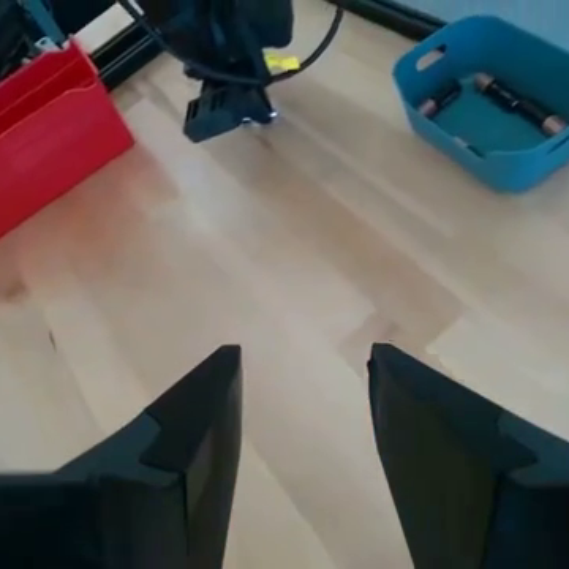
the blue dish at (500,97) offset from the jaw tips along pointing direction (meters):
0.382
